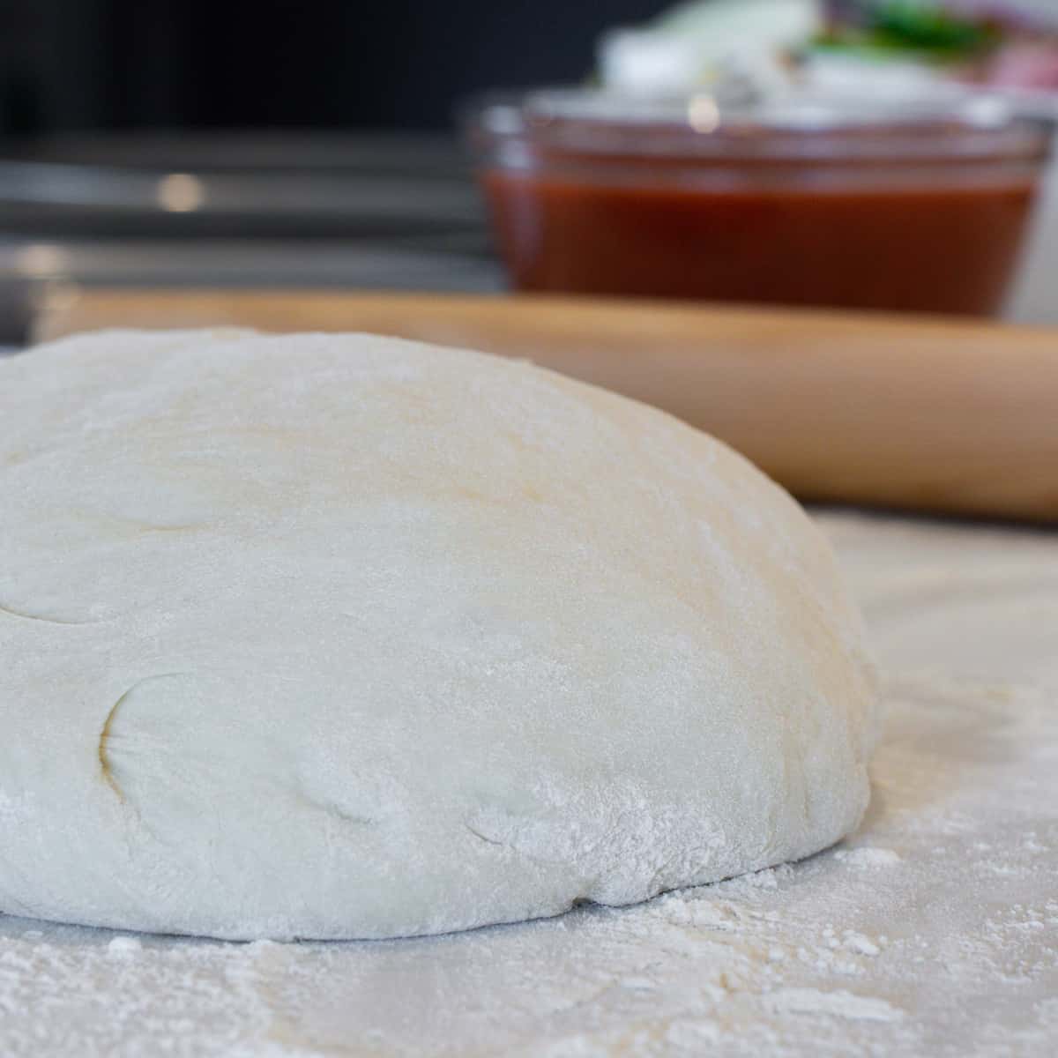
The z-distance from the camera to the clear glass container seen at <761, 199> is 25.6 in.
The distance between the camera and pixel <219, 445> comes out to 17.2 in.
Depth-wise, of pixel <876, 384> and pixel <391, 862>, the nearer is pixel <391, 862>.
Judging by eye, pixel <198, 473> is 17.0 in from the camera.
